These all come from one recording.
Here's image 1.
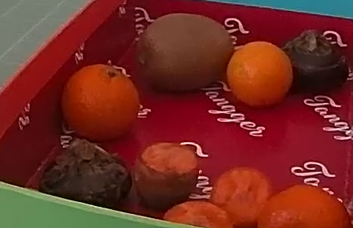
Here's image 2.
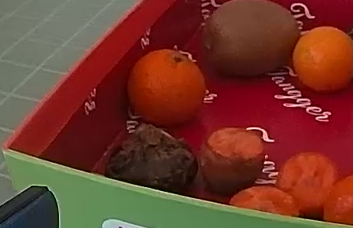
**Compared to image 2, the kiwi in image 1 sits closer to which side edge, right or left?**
left

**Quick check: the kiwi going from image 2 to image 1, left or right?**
left

